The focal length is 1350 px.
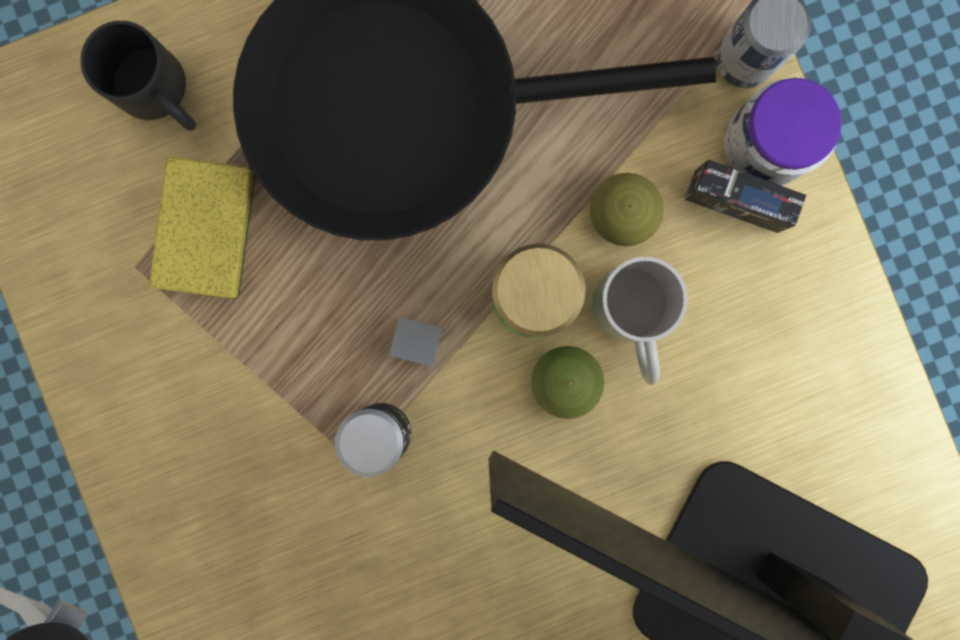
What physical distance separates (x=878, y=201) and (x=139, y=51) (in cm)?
111.2

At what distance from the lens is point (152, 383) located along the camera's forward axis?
1184 mm

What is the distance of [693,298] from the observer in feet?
3.889

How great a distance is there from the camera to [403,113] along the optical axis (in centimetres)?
118.3

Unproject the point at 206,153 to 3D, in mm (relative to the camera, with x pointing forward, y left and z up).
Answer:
(1189, 240, 146)

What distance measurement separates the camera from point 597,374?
1137mm

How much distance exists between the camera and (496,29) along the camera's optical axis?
1.143 metres

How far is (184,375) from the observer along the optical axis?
1.184 metres

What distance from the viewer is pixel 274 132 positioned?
1.182 meters

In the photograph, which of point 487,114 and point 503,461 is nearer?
point 503,461

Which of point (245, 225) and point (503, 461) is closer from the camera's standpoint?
point (503, 461)

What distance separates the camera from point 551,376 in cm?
113.0

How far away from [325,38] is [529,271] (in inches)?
11.55

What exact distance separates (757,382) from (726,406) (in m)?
0.034

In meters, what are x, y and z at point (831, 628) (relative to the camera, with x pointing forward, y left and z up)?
(0.927, -0.241, -0.211)

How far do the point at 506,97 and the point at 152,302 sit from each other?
357 millimetres

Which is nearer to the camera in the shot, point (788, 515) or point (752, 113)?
point (752, 113)

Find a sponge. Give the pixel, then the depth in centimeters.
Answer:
[202, 227], 115.9 centimeters

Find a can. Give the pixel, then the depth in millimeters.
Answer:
(762, 41), 1053 millimeters
